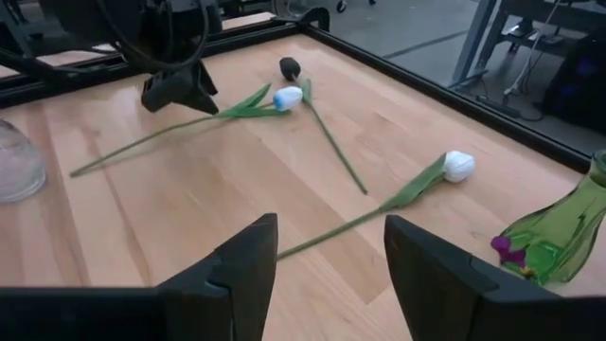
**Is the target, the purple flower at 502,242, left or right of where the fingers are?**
Looks like right.

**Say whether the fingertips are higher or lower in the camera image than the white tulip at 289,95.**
In the camera image, the fingertips appear lower than the white tulip at 289,95.

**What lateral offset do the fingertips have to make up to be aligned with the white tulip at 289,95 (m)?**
0.034m to the left to line up with the white tulip at 289,95.

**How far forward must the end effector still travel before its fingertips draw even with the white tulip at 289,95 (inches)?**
14.8in or so.

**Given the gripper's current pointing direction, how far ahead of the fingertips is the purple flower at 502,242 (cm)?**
Approximately 15.8cm.

